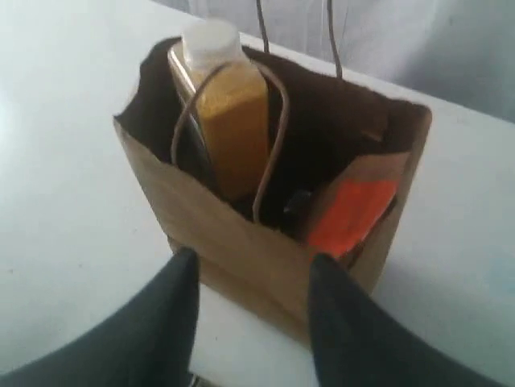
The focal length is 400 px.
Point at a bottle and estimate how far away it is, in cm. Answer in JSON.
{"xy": [229, 118], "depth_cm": 28.2}
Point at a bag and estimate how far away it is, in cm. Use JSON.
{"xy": [342, 125], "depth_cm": 34.6}
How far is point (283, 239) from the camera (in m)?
0.246
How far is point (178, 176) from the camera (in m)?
0.273
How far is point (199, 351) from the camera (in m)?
0.440
